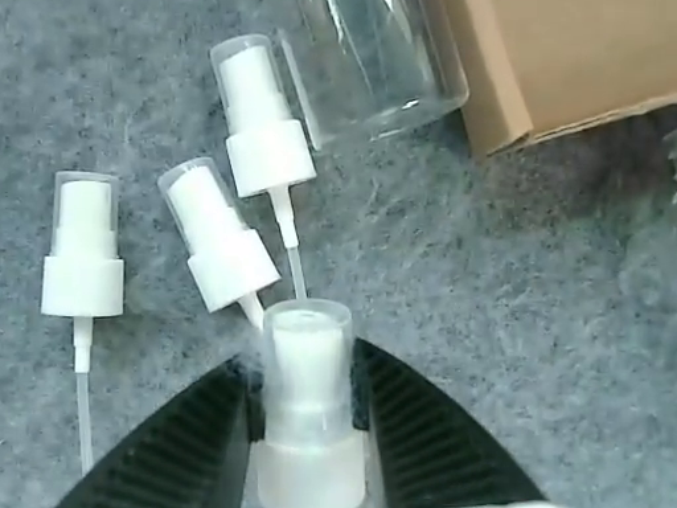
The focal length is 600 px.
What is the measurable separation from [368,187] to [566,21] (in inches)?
2.78

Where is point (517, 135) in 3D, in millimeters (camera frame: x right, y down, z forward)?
(40, -26, 137)

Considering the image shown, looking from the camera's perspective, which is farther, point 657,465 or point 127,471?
point 657,465

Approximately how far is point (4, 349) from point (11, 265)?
0.027 metres

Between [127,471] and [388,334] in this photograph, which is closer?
[127,471]

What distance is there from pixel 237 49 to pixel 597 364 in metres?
0.140

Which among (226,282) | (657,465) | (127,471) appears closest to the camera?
(127,471)

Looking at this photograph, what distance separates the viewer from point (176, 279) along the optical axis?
7.16 inches

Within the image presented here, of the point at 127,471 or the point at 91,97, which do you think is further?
the point at 91,97

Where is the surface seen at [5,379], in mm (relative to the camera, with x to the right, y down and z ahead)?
(-106, 40, 185)

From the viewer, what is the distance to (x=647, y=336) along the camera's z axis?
0.591 ft

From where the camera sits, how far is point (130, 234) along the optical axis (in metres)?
0.181

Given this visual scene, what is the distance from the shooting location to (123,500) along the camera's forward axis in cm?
8.4

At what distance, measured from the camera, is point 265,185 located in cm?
16.1

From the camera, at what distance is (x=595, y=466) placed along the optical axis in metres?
0.183

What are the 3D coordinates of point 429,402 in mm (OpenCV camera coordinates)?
(17, 27, 109)

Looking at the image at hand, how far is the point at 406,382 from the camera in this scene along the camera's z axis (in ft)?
0.383

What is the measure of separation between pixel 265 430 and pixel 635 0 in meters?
0.153

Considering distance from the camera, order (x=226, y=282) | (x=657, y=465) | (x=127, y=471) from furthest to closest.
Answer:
(x=657, y=465) > (x=226, y=282) > (x=127, y=471)

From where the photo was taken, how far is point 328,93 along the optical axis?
0.580ft

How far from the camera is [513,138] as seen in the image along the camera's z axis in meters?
0.137

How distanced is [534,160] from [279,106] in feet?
0.246

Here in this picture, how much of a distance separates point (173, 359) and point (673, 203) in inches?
6.09
